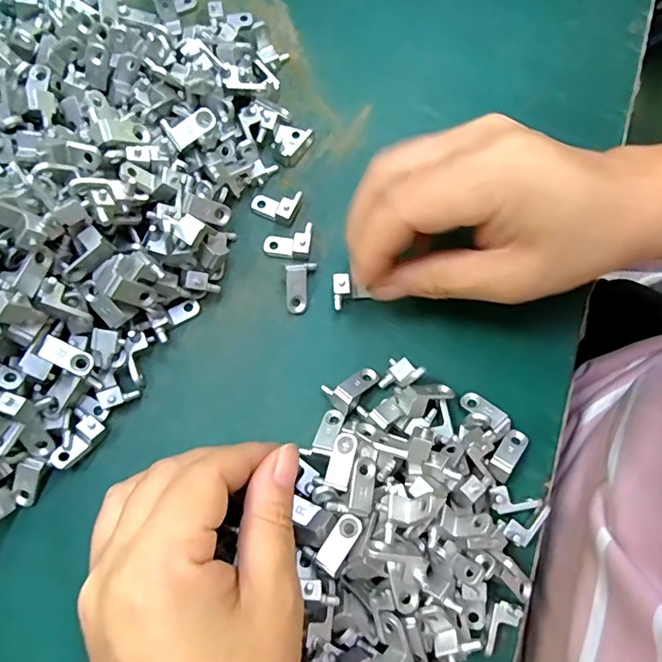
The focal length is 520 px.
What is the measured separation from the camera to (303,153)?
27.0cm

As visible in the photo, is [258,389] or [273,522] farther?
[258,389]

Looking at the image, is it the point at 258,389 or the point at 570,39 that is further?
the point at 570,39

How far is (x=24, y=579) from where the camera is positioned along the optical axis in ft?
0.722

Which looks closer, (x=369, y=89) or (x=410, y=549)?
(x=410, y=549)

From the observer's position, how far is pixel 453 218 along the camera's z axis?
18.6 centimetres

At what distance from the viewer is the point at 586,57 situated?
11.42 inches

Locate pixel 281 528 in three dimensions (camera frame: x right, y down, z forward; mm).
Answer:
(-18, 71, 186)

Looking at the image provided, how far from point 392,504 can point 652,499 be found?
107 mm

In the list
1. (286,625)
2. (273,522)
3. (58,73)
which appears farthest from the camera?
(58,73)

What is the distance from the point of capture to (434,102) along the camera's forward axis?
28.2cm

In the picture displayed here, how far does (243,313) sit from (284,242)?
41 millimetres

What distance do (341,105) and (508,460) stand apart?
0.656ft

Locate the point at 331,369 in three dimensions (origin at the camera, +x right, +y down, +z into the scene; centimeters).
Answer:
(0.0, 1.8, 24.4)

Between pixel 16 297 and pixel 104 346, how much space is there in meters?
0.040

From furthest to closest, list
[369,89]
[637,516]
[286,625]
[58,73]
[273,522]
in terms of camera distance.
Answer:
[369,89]
[58,73]
[637,516]
[273,522]
[286,625]

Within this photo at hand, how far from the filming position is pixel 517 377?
24.8 centimetres

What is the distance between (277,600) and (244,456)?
52 millimetres

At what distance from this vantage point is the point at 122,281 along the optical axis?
0.213 meters

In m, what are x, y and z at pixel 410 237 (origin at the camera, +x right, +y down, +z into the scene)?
(0.030, -0.036, 0.196)

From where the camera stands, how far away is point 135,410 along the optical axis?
0.781ft

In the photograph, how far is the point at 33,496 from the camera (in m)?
0.225

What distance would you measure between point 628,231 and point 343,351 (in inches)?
5.01
